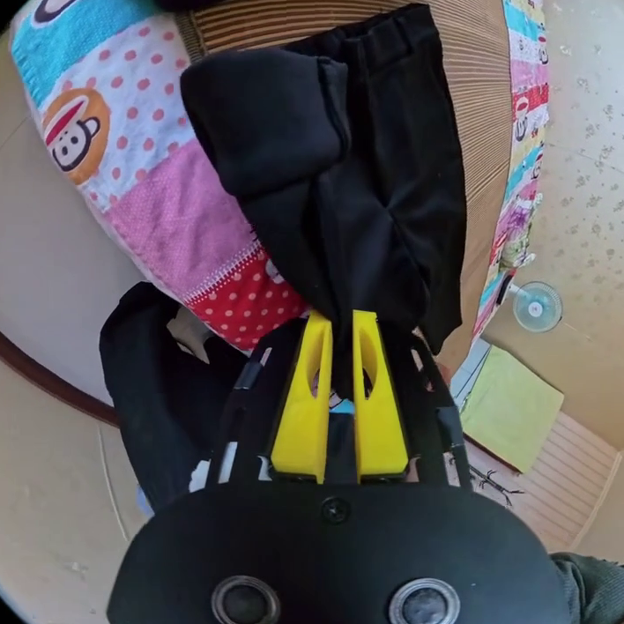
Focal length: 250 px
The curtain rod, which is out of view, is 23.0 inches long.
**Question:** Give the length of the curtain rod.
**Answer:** 23.0 inches

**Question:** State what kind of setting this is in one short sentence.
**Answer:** It is an indoor room that looks like a bedroom.

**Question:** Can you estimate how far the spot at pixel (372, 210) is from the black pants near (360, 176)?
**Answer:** Approximately 47 mm

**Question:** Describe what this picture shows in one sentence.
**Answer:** A black gripper with yellow fingers is holding a black garment that looks like pants over a bed with a brown striped mat and colorful patterned fabric, with a small fan in the background.

